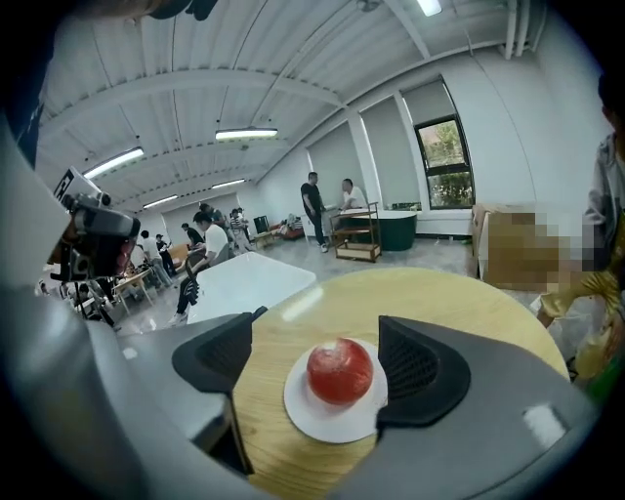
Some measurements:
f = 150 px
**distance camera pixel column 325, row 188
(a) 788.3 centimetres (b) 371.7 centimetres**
(b)

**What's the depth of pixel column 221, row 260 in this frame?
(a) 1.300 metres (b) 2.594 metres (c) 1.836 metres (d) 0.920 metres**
(c)

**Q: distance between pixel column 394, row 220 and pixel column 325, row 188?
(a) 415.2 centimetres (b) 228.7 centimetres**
(b)

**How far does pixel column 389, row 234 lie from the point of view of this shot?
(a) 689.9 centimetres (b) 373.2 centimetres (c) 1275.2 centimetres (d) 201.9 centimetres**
(d)

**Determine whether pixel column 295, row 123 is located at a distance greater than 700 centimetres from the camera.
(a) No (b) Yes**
(a)

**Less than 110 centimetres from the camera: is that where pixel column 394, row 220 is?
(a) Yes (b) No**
(b)

